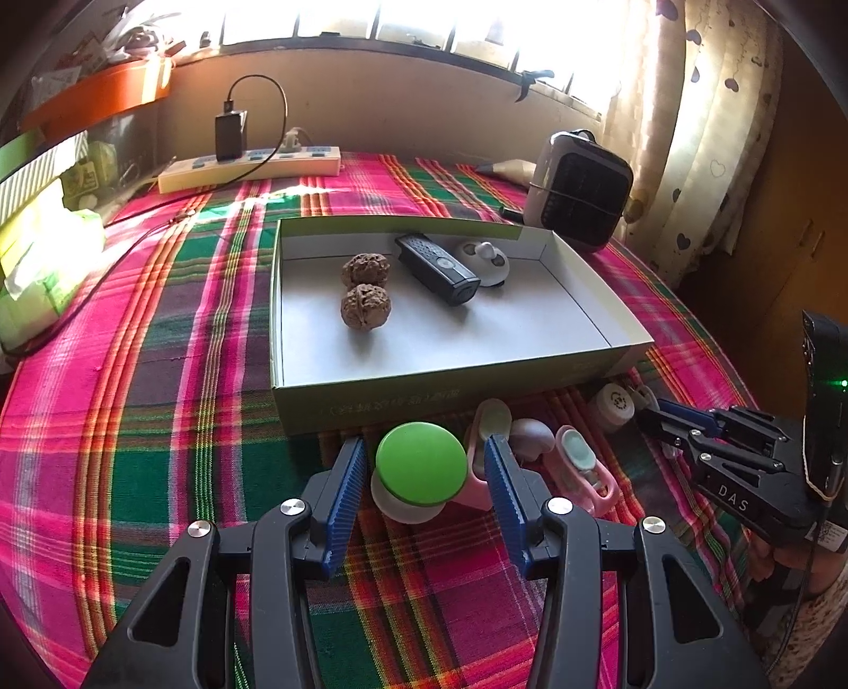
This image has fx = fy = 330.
In camera coordinates, the plaid worktop has a depth of 13 cm.
Seen from the camera, the open box lies at a depth of 15 cm.
The black remote is roughly 3 cm across.
Looking through the camera, the black remote is about 21 cm away.
